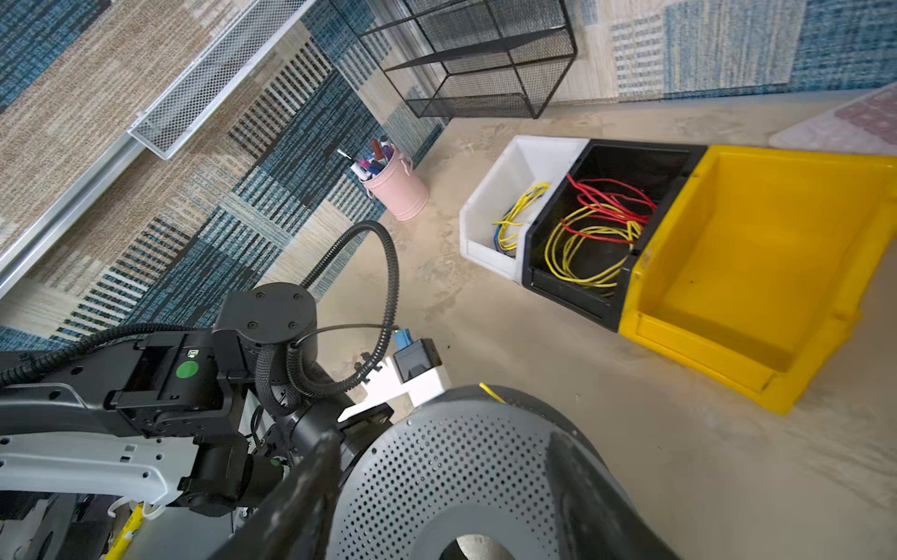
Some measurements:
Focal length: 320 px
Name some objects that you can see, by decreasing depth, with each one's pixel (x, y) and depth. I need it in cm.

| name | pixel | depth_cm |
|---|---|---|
| pink metal bucket | [397, 186] | 61.4 |
| white plastic bin | [526, 161] | 48.5 |
| yellow cable | [506, 243] | 47.6 |
| yellow cable | [561, 269] | 39.7 |
| red cable | [590, 197] | 34.4 |
| black plastic bin | [661, 171] | 33.4 |
| yellow plastic bin | [762, 265] | 29.4 |

